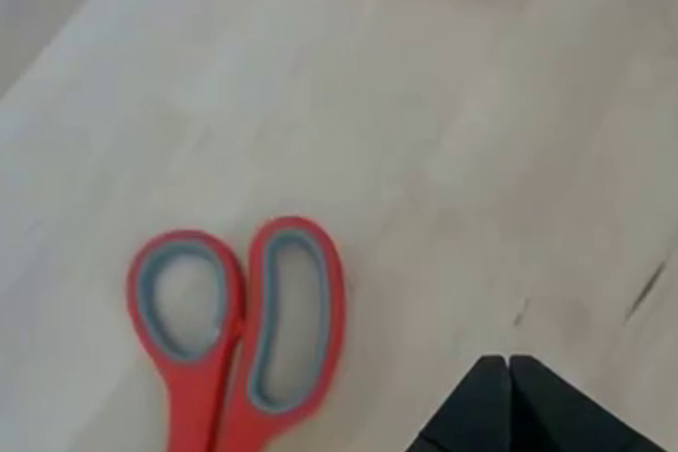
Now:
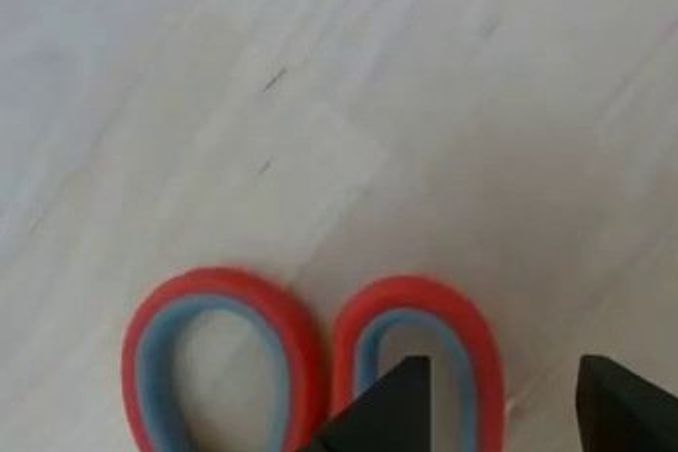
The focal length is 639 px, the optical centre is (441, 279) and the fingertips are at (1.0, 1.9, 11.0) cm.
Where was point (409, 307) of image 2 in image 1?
[288, 232]
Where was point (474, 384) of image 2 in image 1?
[327, 276]
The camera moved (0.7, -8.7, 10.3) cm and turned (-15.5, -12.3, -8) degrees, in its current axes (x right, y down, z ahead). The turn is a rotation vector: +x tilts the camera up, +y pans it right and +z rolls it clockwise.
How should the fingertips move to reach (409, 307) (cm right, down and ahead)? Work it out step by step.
Same point in image 1: (288, 232)
Lens distortion: small
With the camera's turn undone = (288, 232) rotated by (15.5, 12.3, 8) degrees = (444, 41)
Shift in y = 41 - 307 = -266 px
Pixels from centre = 41 - 279 = -238 px
Depth = (focal length × move down - pixels from centre × move ahead) / shift = (639 × (-8.7) - (-238) × 10.3) / (-266) = (-5559.3 - (-2451.4)) / (-266) = -3107.9 / (-266) = 11.7 cm
Right of the camera = (x - centre x) × depth / focal length = (409 - 441) × 11.7 / 639 = -0.6 cm
Down from the camera = (y - centre y) × depth / focal length = (307 - 279) × 11.7 / 639 = 0.5 cm
From the fingertips = (right, down, depth) - fingertips = (-0.6, 0.5, 11.7) - (1.0, 1.9, 11.0) = (-1.6, -1.4, 0.7) cm
Is that point where the fingertips would close? maybe
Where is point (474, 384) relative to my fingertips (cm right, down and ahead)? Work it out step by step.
Same point in image 1: (327, 276)
Lens distortion: small
With the camera's turn undone = (327, 276) rotated by (15.5, 12.3, 8) degrees = (478, 93)
Shift in y = 93 - 384 = -291 px
Pixels from centre = 93 - 279 = -186 px
Depth = (focal length × move down - pixels from centre × move ahead) / shift = (639 × (-8.7) - (-186) × 10.3) / (-291) = (-5559.3 - (-1915.8)) / (-291) = -3643.5 / (-291) = 12.5 cm
Right of the camera = (x - centre x) × depth / focal length = (474 - 441) × 12.5 / 639 = 0.6 cm
Down from the camera = (y - centre y) × depth / focal length = (384 - 279) × 12.5 / 639 = 2.1 cm
From the fingertips = (right, down, depth) - fingertips = (0.6, 2.1, 12.5) - (1.0, 1.9, 11.0) = (-0.4, 0.2, 1.5) cm
Is that point where the fingertips would close? maybe
